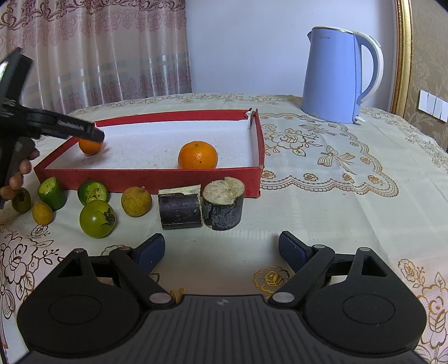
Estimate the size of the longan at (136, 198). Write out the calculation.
Actual size ≈ 2.8 cm
Edges: (136, 186), (136, 217)
Apparent size = 217 - 186 = 31 px
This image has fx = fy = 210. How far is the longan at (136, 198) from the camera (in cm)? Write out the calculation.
Depth = focal length · actual size / apparent size = 210 · 2.8 / 31 = 19.0 cm
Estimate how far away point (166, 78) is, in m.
1.19
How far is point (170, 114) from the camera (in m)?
0.34
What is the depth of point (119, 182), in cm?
20.0
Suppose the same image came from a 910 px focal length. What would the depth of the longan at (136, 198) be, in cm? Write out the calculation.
Depth = focal length · actual size / apparent size = 910 · 2.8 / 31 = 82.2 cm
